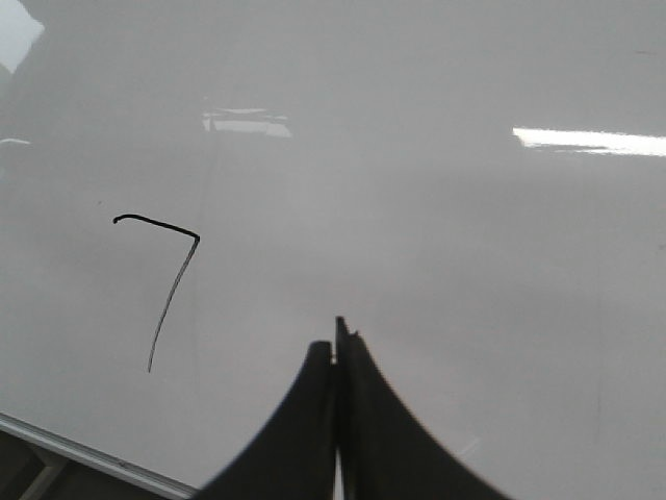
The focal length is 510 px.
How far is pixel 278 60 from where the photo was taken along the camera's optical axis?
35.8 cm

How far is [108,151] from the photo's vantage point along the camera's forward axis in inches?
17.00

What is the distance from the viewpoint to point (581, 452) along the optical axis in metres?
0.309

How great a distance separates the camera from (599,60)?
0.275 metres

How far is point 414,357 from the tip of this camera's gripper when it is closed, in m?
0.238

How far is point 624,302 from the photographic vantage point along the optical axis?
0.939 feet

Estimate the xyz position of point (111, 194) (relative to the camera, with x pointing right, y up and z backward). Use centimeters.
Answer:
(-18.5, 3.7, -43.7)

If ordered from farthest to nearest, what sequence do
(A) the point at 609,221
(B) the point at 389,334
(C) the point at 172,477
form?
1. (C) the point at 172,477
2. (B) the point at 389,334
3. (A) the point at 609,221

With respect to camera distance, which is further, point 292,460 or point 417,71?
point 417,71

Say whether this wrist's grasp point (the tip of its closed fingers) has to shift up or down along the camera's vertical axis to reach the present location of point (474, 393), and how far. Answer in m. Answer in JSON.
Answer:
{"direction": "down", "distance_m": 0.067}

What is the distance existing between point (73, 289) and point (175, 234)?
0.421 feet

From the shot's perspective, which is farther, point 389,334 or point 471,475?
point 389,334

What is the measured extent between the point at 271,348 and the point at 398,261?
12.4cm

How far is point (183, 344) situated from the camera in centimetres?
42.5

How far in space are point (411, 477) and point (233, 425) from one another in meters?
0.380

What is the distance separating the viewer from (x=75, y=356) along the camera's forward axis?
0.477 metres

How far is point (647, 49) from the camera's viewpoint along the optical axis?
0.266 metres

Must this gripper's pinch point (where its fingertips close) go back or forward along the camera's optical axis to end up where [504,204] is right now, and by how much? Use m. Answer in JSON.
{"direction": "forward", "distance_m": 0.188}

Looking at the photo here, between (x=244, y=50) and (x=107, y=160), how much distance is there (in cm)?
15.7

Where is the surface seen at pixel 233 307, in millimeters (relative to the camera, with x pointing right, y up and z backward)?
(-75, -54, -400)

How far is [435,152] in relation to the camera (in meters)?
0.318

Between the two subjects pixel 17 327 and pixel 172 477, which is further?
pixel 17 327

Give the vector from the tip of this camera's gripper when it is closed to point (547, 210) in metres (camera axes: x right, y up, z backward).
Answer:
(0.122, 0.047, -0.179)

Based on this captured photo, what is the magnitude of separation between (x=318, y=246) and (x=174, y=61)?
18.2 centimetres

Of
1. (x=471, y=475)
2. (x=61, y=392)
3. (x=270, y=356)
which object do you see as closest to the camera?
(x=471, y=475)

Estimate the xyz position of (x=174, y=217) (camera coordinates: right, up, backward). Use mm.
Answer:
(-125, 17, -414)

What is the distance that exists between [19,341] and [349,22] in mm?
432
